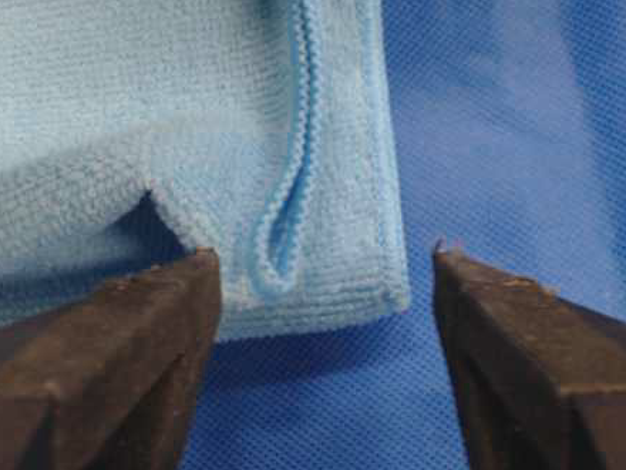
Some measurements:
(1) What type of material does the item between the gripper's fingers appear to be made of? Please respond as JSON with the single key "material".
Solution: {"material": "fabric"}
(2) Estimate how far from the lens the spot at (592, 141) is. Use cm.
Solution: 18.7 cm
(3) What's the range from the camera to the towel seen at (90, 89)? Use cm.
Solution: 18.5 cm
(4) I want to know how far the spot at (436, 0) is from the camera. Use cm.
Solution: 19.6 cm
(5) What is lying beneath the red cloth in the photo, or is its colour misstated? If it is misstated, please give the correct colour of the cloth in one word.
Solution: Blue
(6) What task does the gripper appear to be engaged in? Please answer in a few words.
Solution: Grasping or folding a cloth
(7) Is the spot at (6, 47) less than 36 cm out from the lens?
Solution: yep
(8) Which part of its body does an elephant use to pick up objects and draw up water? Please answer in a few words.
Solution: Its trunk
